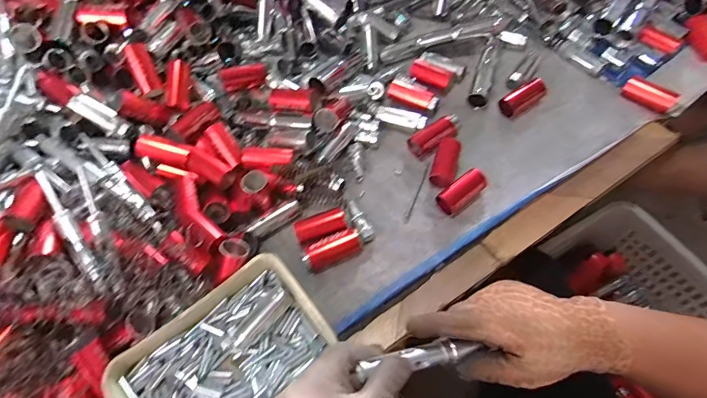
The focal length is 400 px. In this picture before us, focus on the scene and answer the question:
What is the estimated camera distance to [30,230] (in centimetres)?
44.5

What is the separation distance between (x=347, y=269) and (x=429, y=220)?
11.5 centimetres

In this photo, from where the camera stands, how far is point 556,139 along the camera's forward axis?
542 millimetres

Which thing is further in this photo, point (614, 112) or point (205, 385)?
point (614, 112)

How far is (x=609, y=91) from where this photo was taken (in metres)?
0.569

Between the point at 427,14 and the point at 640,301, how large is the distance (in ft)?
2.391

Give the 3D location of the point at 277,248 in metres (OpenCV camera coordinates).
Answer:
(-0.091, 0.060, 0.482)

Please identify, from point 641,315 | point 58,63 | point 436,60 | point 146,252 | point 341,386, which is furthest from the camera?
point 436,60

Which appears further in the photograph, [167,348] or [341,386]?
[167,348]

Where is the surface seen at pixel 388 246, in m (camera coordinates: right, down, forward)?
(0.041, 0.055, 0.466)

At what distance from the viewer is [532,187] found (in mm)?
504

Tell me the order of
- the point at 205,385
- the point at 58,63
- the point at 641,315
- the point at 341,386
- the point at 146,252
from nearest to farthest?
the point at 341,386, the point at 641,315, the point at 205,385, the point at 146,252, the point at 58,63

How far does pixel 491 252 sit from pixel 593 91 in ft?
0.998

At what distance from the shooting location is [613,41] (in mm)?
570

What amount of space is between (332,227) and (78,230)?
0.282 meters

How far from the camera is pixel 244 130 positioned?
569 mm

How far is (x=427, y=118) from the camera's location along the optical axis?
0.546 meters

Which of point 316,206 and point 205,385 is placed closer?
point 205,385

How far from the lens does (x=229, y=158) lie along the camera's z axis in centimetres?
51.1

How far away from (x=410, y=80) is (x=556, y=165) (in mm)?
230

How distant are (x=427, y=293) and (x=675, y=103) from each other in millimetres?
419

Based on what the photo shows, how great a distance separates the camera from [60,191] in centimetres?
45.0

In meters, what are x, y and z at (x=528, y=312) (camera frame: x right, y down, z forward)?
(0.142, 0.092, 0.325)
